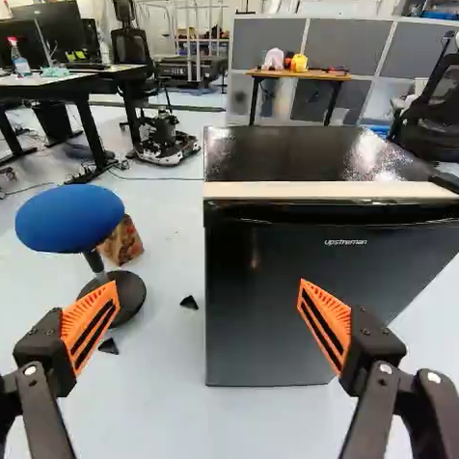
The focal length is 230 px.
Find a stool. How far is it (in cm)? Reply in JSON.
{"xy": [68, 219], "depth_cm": 64.1}
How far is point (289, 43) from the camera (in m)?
2.29
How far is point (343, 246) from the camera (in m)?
0.38
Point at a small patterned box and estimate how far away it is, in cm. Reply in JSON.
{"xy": [121, 243], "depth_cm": 119.9}
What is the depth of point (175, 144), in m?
2.28
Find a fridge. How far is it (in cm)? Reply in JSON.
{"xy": [259, 305], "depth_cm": 49.0}
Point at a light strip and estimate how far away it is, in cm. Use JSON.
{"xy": [332, 189], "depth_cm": 37.7}
